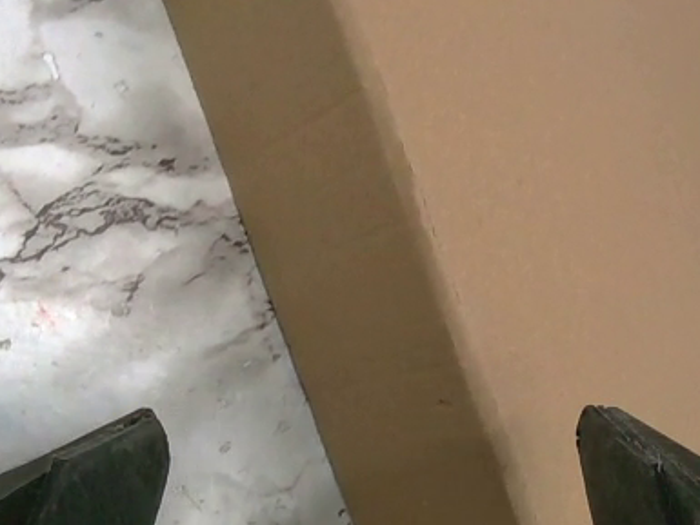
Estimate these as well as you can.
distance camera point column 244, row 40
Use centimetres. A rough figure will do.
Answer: 19 centimetres.
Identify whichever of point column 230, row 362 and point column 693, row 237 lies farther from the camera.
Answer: Point column 693, row 237.
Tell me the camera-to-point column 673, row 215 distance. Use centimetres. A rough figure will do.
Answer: 25 centimetres.
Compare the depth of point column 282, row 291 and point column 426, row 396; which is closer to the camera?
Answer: Point column 426, row 396.
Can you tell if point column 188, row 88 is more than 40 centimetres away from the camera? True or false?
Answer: False.
